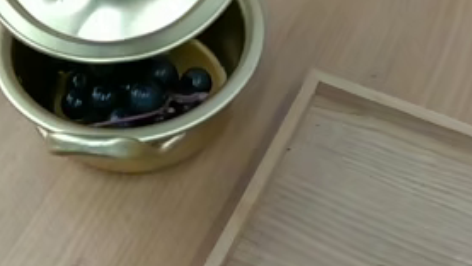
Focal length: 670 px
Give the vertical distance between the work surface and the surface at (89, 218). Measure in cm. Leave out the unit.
0.0
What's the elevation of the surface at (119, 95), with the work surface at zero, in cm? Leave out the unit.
5.8
